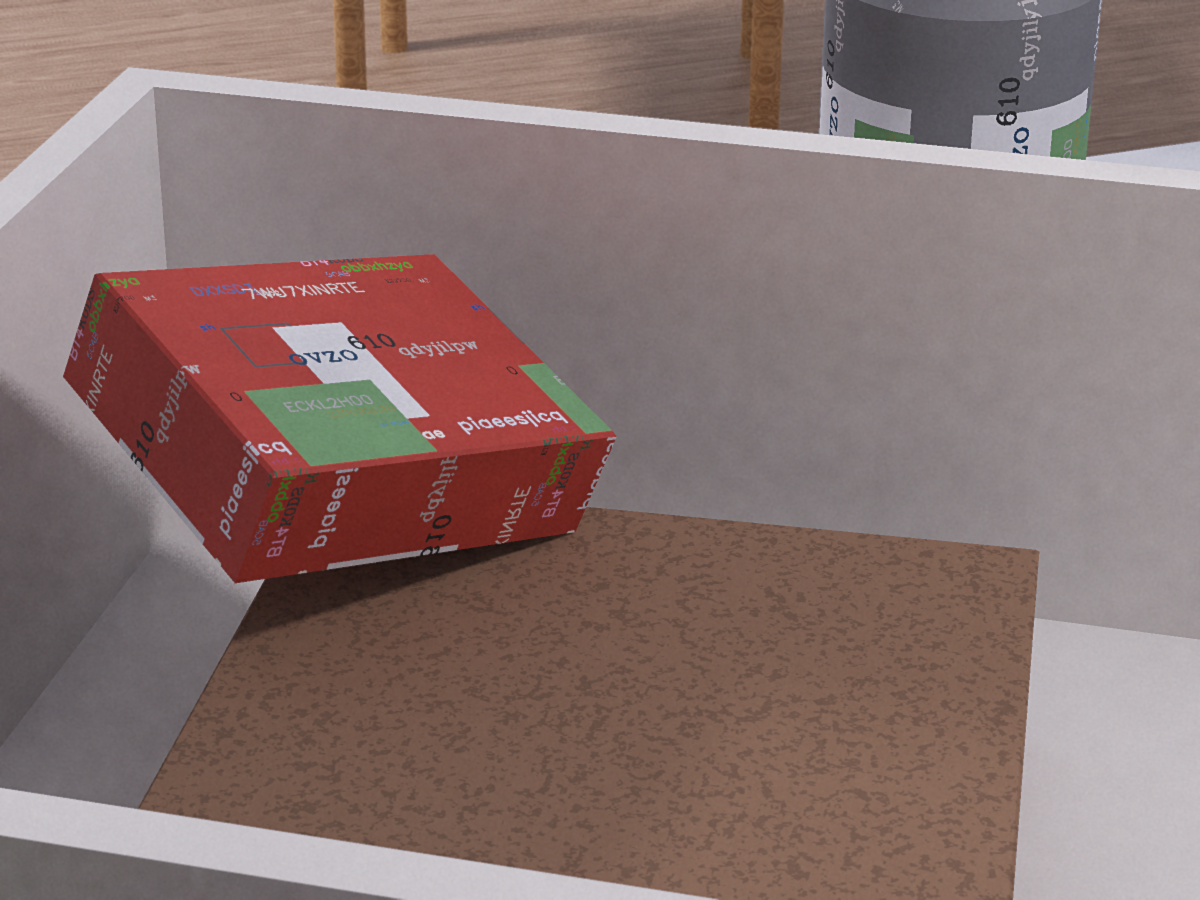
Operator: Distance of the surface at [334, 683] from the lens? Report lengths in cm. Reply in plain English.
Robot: 55.8 cm, roughly.
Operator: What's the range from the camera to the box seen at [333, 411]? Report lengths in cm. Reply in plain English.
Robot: It's about 56.4 cm away.
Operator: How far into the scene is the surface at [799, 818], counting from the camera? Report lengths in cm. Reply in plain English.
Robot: 51.8 cm, roughly.
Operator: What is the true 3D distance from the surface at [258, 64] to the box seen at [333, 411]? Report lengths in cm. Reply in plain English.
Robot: Looks like 236.2 cm.
